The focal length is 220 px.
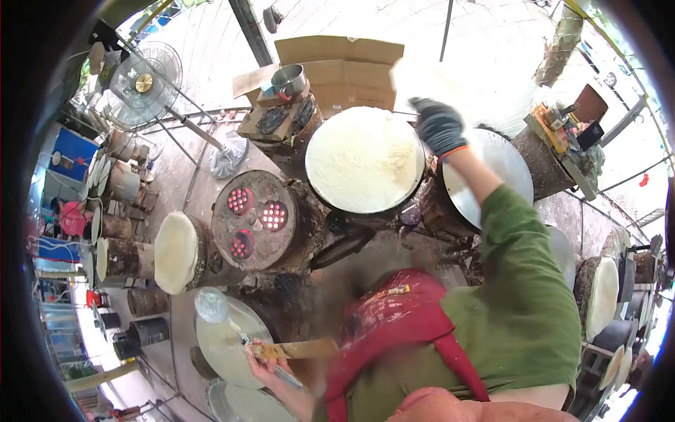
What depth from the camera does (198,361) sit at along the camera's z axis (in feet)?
3.27

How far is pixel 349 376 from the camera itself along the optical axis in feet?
0.83

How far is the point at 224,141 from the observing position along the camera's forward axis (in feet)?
5.12

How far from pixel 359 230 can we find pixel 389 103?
1033 millimetres

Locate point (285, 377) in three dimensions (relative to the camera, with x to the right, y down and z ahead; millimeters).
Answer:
(-127, 291, 322)

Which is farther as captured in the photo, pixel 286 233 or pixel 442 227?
pixel 442 227

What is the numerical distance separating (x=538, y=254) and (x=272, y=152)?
3.131 feet

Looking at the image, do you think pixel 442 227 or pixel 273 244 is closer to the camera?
pixel 273 244

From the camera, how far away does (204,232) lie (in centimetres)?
79.8

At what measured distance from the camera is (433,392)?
9.7 cm

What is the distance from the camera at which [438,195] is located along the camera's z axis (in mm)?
797

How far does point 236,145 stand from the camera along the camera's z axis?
1.54 m

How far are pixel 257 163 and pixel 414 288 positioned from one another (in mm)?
1518

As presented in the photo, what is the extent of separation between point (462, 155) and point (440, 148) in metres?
0.04

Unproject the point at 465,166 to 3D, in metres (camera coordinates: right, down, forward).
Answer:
(0.194, -0.100, 0.324)

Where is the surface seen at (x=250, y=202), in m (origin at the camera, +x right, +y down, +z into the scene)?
(-0.367, -0.080, 0.715)

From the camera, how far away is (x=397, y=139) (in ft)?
2.17

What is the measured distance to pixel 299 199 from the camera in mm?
775

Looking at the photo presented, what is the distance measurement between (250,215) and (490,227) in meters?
0.70

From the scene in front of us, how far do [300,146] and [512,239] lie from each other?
0.84 meters
